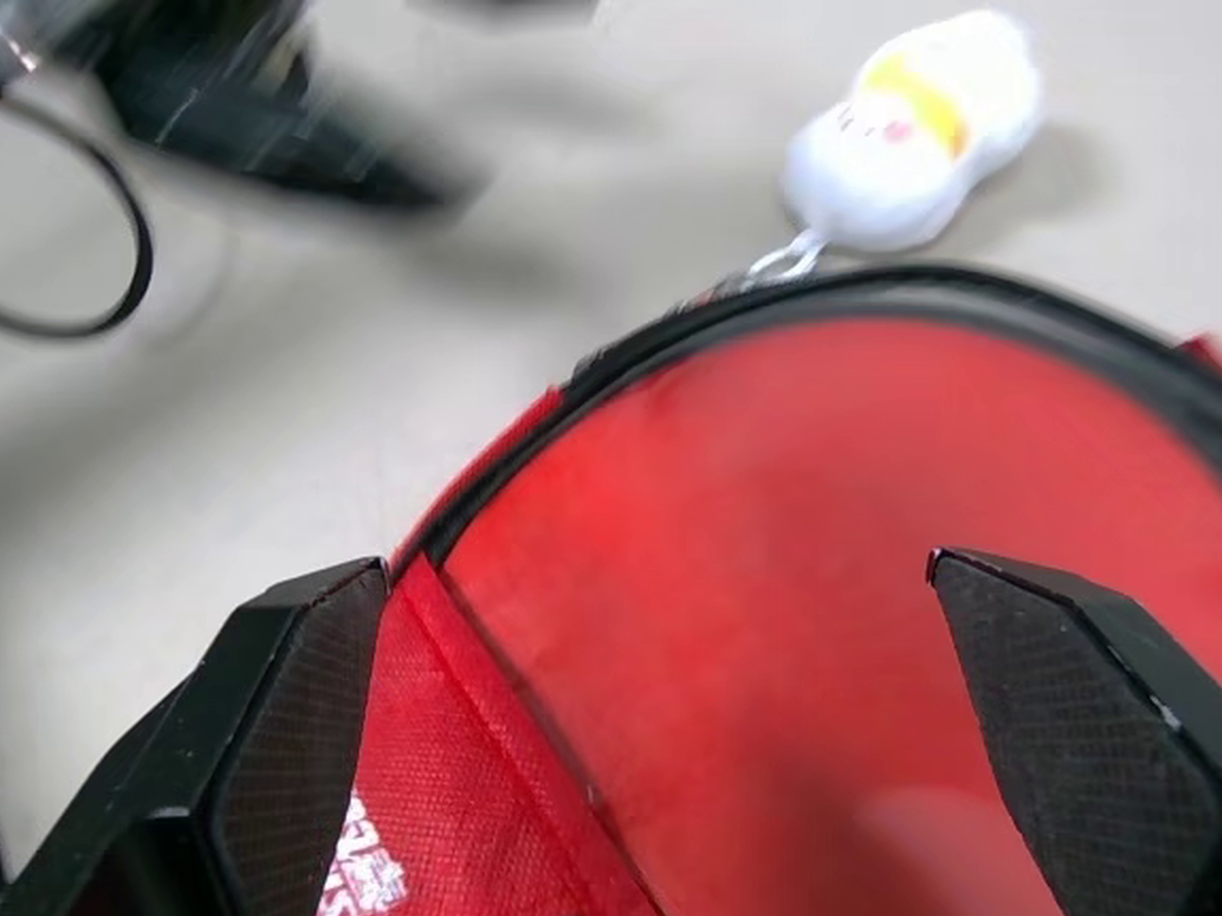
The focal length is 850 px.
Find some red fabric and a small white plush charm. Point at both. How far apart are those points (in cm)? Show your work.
Red fabric: pixel (696, 579), depth ≈ 19.3 cm
Small white plush charm: pixel (942, 107), depth ≈ 21.4 cm
Offset in the image plane ≈ 13.7 cm
Depth offset = 21.4 - 19.3 = 2.1 cm
Distance = √(offset in the image plane² + depth offset²) = √(13.7² + 2.1²) = 13.9 cm
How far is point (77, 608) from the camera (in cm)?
23.5
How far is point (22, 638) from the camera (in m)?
0.234
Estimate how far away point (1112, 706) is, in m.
0.070
